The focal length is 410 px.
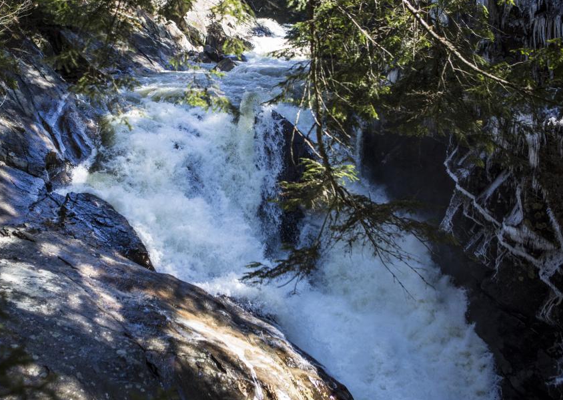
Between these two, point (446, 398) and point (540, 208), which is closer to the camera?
point (540, 208)

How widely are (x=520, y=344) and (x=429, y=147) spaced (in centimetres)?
452

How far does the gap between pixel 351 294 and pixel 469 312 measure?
2.55 metres

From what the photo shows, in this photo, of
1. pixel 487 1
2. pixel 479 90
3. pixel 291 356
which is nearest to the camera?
pixel 479 90

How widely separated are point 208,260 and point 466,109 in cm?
640

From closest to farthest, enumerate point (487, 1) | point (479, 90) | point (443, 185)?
point (479, 90)
point (487, 1)
point (443, 185)

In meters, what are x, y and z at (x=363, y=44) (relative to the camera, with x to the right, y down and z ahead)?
(1.00, -1.90, 5.01)

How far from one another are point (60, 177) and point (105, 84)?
6.26m

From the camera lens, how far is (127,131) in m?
11.2

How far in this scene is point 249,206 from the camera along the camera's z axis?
36.9 feet

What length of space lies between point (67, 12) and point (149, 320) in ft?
10.7

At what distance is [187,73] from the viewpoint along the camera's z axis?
56.0 feet

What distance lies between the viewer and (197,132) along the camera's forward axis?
39.8 ft

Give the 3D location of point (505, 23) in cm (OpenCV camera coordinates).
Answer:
(404, -317, 742)

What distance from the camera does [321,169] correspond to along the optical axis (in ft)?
13.6

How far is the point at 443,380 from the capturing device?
8.31 metres

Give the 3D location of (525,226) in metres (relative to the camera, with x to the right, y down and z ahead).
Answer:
(4.12, 0.44, 6.94)

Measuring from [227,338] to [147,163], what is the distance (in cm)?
659

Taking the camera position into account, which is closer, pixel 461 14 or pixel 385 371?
pixel 461 14

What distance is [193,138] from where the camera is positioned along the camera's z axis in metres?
11.9

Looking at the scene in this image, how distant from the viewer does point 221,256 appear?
978 centimetres

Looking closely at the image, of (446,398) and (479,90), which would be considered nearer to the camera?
(479,90)

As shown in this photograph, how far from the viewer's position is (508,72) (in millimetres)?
4436
